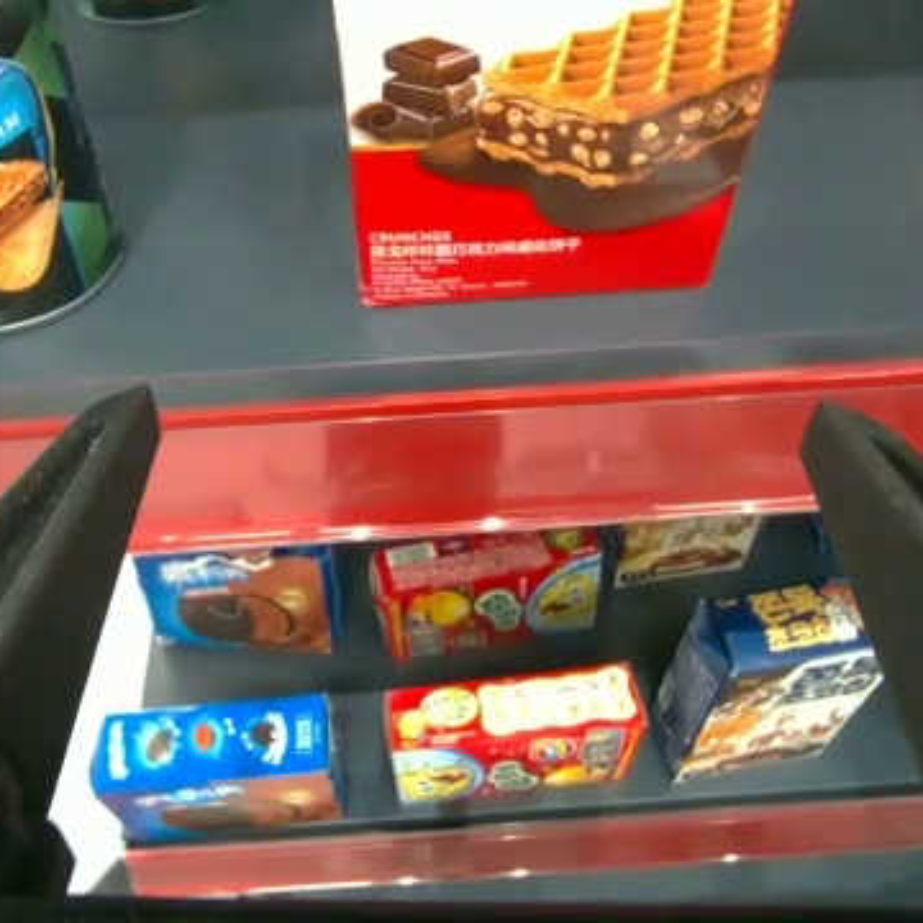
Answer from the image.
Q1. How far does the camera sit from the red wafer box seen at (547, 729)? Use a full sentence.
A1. The estimated depth of the red wafer box seen at (547, 729) from the camera is 48.0 centimetres.

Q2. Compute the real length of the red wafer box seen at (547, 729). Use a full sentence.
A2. Along its longest axis, the red wafer box seen at (547, 729) measures 14.7 centimetres.

